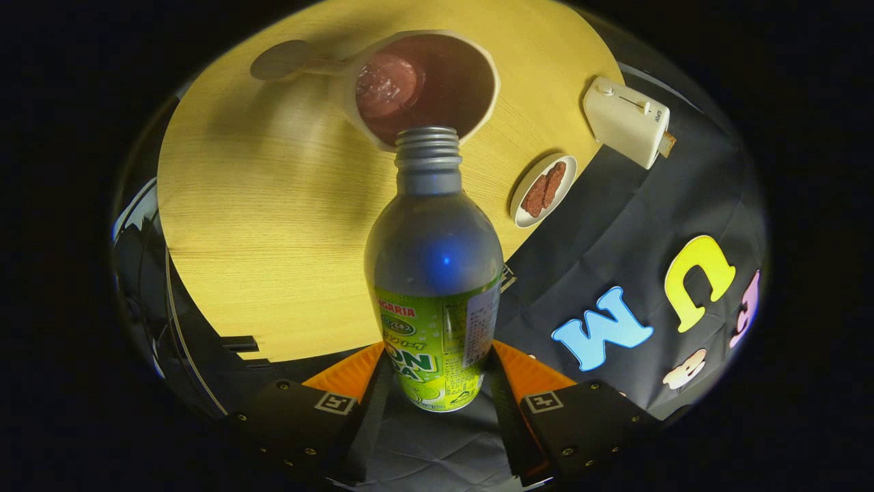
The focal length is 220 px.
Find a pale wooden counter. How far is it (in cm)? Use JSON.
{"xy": [260, 225], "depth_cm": 18.1}
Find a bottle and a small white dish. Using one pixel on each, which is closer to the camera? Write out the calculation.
Bottle: at (433, 274), depth ~ 7.7 cm
Small white dish: at (543, 191), depth ~ 40.4 cm
Comparison: 7.7 < 40.4
Answer: bottle
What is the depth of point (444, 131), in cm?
7.6
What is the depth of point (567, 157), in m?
0.332
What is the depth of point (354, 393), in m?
0.077
